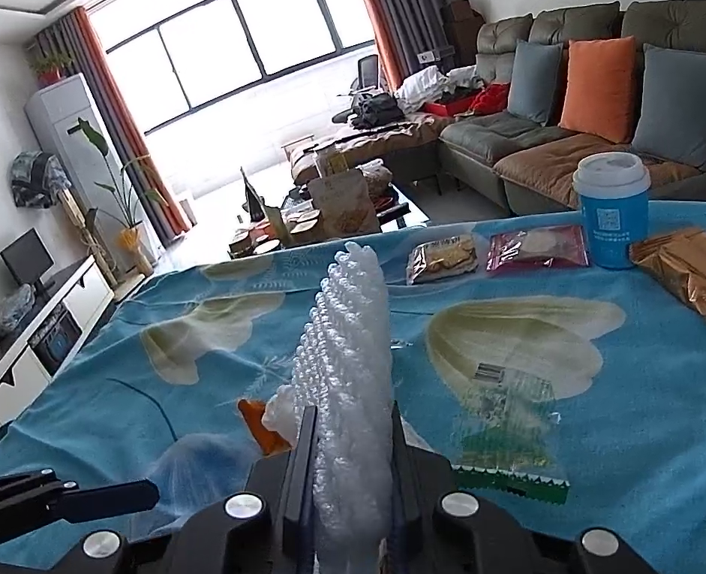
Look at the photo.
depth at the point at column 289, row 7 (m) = 3.9
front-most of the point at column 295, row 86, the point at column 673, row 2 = point at column 673, row 2
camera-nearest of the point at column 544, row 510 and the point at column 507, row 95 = point at column 544, row 510
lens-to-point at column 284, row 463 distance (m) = 0.1
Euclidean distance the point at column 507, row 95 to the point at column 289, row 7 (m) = 2.8
